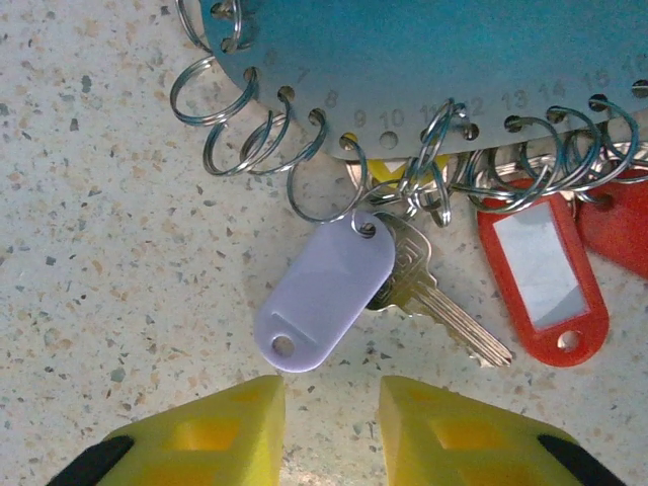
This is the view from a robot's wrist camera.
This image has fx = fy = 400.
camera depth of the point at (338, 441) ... 11.1 cm
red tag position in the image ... (542, 273)
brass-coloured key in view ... YES
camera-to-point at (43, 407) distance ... 12.1 cm
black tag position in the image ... not in view
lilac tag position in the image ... (324, 294)
